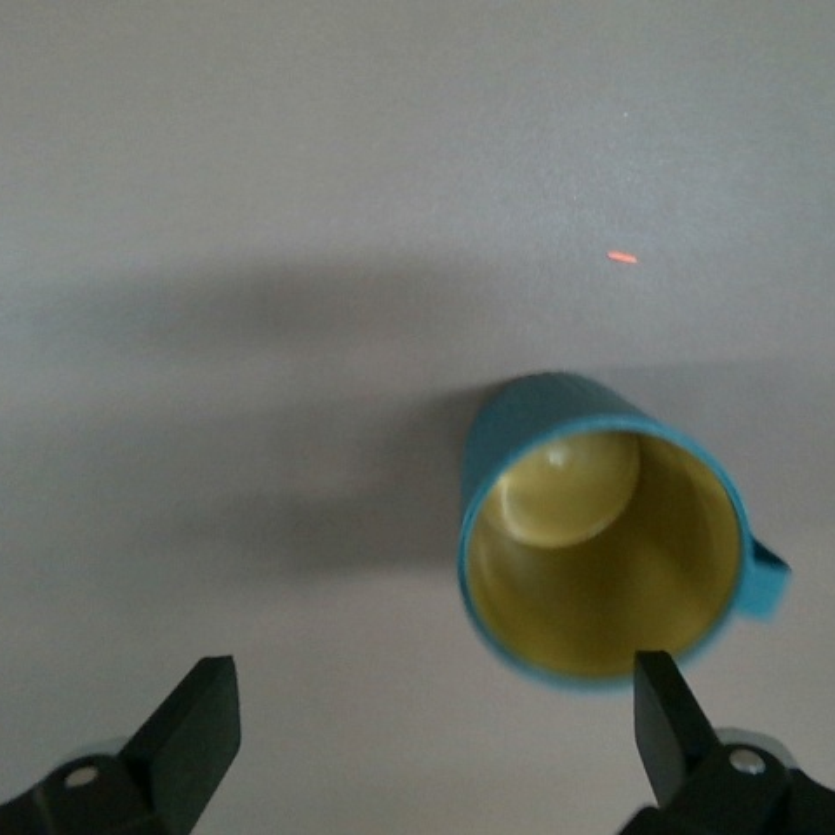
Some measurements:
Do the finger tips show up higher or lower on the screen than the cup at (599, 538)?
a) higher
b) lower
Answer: b) lower
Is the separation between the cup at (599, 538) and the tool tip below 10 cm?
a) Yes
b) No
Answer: b) No
